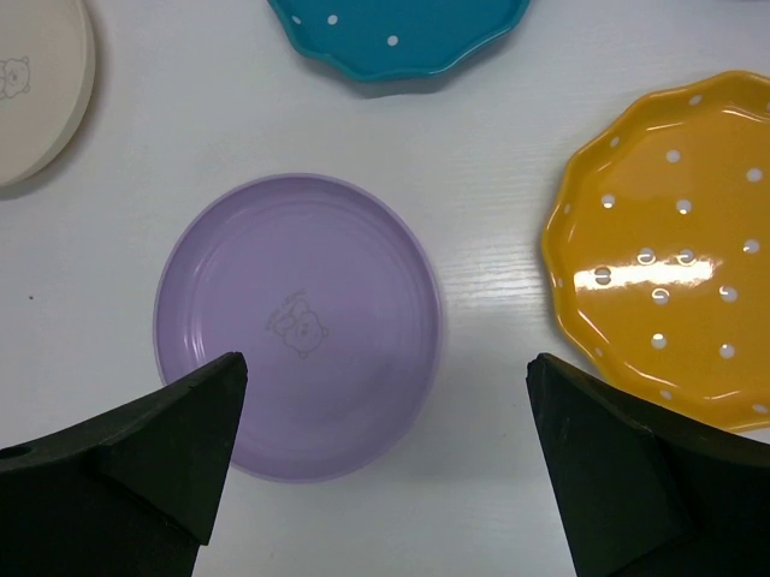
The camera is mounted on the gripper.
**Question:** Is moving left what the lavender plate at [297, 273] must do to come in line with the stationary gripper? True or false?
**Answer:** false

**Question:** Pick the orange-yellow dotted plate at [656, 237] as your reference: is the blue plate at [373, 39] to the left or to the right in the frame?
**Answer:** left

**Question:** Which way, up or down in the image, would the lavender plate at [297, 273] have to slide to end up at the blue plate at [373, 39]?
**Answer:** up

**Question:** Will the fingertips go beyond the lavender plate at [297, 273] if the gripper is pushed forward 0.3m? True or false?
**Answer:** true

